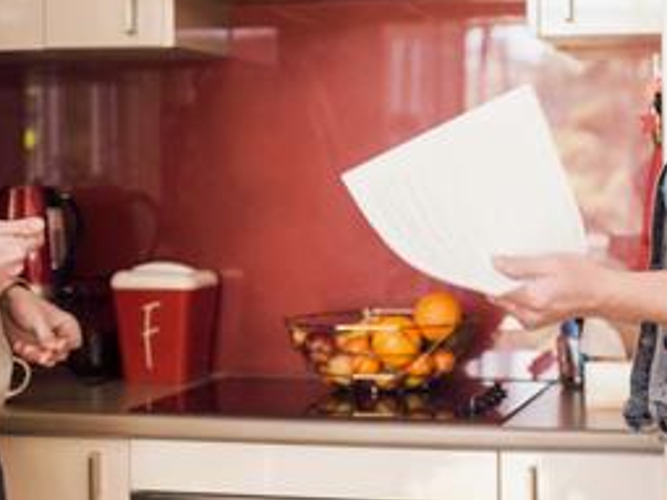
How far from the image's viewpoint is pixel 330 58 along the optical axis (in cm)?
305

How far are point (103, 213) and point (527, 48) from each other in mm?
850

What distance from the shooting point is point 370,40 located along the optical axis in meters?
3.03

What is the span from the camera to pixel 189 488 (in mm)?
2480

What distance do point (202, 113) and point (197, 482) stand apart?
0.87 m

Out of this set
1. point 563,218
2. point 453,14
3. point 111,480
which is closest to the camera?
point 563,218

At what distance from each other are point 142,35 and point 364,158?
1.62 feet

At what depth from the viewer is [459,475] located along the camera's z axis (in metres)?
2.38

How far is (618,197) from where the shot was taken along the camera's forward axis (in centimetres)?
290

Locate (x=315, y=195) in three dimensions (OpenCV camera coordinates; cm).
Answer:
(-3, -10, 307)

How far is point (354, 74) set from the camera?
9.98ft

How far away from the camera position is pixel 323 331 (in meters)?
2.72

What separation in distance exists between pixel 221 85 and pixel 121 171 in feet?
0.82

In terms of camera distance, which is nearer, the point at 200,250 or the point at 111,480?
the point at 111,480

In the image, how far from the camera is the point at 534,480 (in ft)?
7.72

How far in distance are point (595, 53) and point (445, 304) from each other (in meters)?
0.52

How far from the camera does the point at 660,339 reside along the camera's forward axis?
1649 millimetres

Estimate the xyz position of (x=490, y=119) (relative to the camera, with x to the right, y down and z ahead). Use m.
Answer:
(0.15, -0.13, 1.65)

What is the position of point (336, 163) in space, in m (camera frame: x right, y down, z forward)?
(0.00, -0.16, 3.06)

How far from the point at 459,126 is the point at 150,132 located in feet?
5.16

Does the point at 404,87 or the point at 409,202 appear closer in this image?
the point at 409,202

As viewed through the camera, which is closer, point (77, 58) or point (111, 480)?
point (111, 480)

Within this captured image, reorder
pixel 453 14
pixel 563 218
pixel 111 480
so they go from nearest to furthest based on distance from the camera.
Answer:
pixel 563 218
pixel 111 480
pixel 453 14
